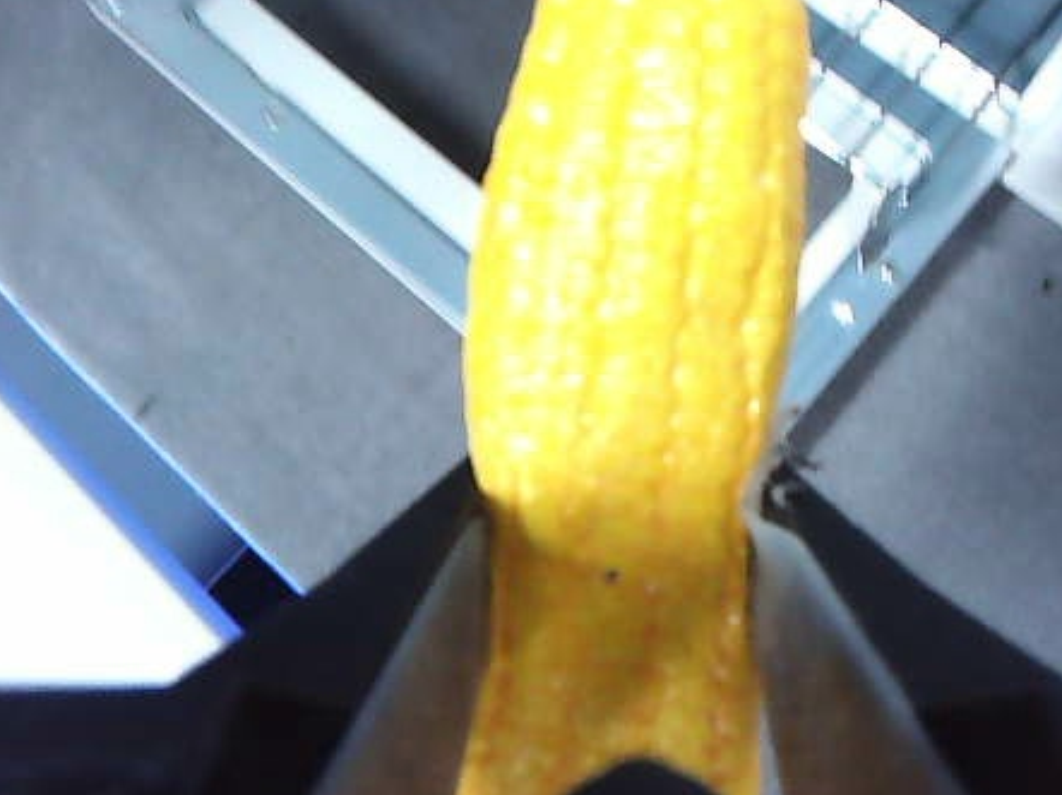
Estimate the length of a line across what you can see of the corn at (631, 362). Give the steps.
Real size ≈ 3.3 cm
Edges: (467, 350), (781, 374)
Size in pixels = √((781 − 467)² + (374 − 350)²) = 315 px
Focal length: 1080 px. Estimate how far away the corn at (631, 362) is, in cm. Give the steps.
Depth = focal length × real size / size in pixels = 1080 × 3.3 / 315 = 11.3 cm
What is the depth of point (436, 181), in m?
0.372
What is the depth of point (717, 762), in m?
0.112
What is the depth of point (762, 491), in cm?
11.8
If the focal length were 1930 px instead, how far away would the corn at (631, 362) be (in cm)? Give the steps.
Depth = focal length × real size / size in pixels = 1930 × 3.3 / 315 = 20.2 cm
